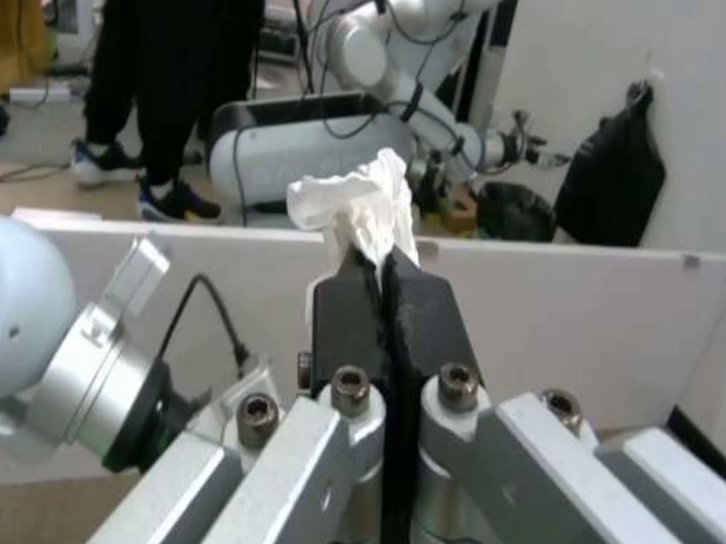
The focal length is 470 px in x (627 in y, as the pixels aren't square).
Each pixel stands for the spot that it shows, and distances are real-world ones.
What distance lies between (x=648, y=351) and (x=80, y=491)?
4.262ft

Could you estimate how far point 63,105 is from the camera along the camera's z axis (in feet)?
6.989

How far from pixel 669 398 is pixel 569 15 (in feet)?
3.510

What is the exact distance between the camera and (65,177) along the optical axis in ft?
5.332

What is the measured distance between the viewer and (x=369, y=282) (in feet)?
0.419

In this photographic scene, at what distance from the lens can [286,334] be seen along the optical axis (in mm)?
858

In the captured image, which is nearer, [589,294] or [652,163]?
[589,294]

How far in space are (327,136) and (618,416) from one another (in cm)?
93.8

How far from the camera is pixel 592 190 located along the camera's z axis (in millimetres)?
1566

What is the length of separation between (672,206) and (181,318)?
1359 mm

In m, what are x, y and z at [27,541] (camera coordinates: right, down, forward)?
(-0.564, 0.341, 0.742)

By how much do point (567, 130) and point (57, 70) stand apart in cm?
251.1

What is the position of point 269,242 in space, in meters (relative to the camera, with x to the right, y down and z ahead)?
(-0.159, -0.037, 0.782)

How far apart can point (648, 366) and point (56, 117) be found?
2.351m

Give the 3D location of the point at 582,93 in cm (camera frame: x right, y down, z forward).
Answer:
(77.8, -48.0, 171.0)

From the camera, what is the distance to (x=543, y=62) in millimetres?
1895

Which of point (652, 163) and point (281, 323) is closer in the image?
point (281, 323)

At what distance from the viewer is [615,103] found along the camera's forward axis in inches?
62.12

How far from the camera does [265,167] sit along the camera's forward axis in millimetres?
1088

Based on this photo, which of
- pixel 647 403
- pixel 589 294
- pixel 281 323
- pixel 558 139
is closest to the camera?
pixel 281 323

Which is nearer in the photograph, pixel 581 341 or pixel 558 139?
pixel 581 341

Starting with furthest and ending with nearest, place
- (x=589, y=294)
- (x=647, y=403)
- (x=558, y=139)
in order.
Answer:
1. (x=558, y=139)
2. (x=647, y=403)
3. (x=589, y=294)

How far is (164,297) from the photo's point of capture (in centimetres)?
74.1
